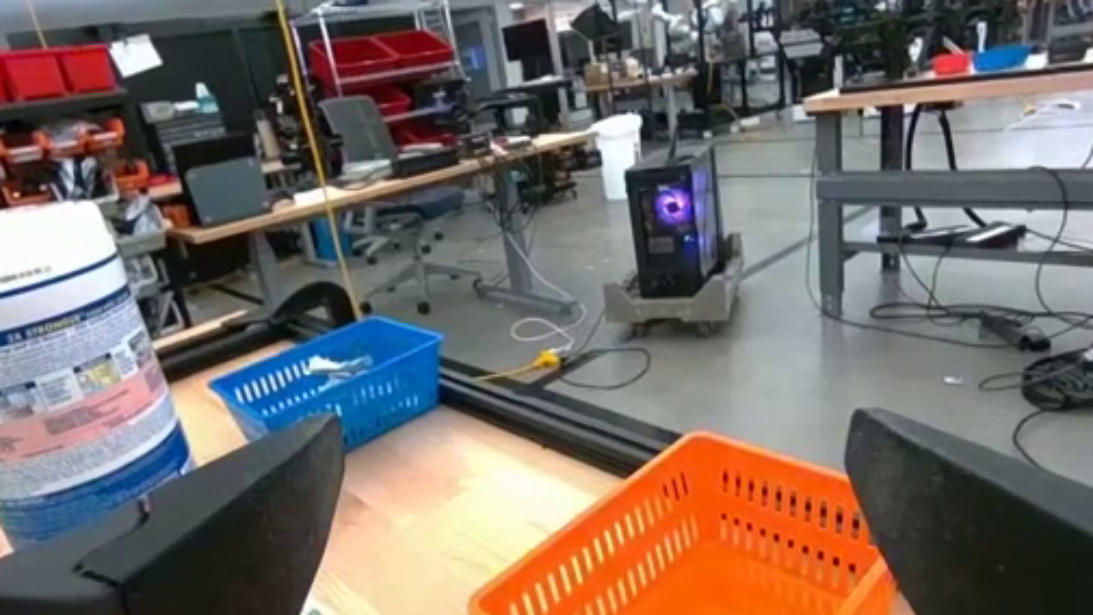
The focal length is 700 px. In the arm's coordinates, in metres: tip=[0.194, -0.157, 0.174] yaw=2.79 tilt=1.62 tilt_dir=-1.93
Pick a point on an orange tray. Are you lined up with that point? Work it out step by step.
Orange tray: at (706, 592)
Spot straight below the gripper: below the image
Gap right in the image ≈ 0.043 m
Gap up in the image ≈ 0.171 m
Image right, in the arm's axes = (cos(yaw), sin(yaw)) = (cos(2.79), sin(2.79)) = (-0.939, 0.344)
Image up, in the arm's axes = (-sin(yaw), cos(yaw)) = (-0.344, -0.939)
Move = gap right * image right + gap up * image up = 0.043 * (-0.939, 0.344) + 0.171 * (-0.344, -0.939) = (-0.099, -0.146) m
Goal = tip + move = (0.194, -0.157) + (-0.099, -0.146) = (0.095, -0.303) m
Distance to move = sqrt((-0.099)^2 + (-0.146)^2) = 0.176 m
Lined up (within 0.02 m)? 0.176 >= 0.02, so no
